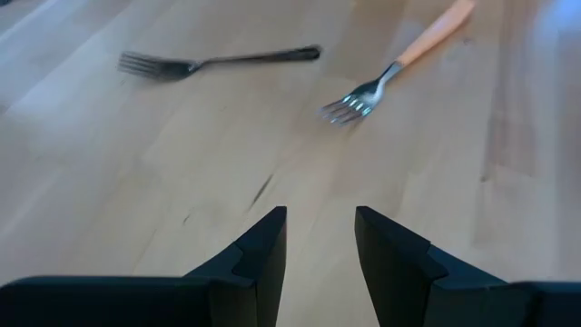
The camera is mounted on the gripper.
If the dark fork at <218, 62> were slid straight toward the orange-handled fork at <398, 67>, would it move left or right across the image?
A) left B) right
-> B
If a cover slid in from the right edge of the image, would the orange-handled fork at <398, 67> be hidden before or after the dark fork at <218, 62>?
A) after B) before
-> B
